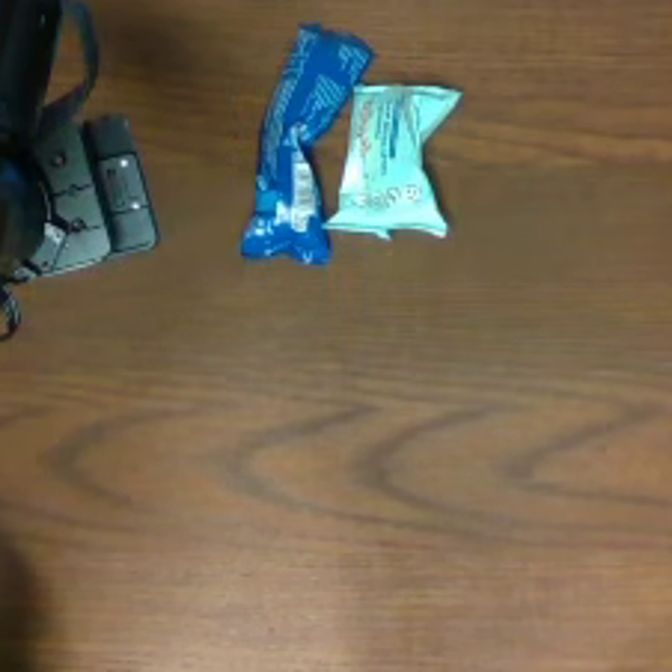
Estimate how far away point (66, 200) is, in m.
0.612
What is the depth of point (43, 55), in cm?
52.3
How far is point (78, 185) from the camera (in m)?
0.611
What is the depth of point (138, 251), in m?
0.632
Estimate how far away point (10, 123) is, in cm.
51.5
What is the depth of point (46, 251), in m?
0.613
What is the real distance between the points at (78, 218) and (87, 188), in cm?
1.4
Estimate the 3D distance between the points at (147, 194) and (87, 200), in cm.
3.1
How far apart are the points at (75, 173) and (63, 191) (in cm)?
1.0
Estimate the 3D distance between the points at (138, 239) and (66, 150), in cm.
5.4
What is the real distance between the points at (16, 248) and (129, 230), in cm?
8.1
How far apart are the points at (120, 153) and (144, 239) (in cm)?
4.2
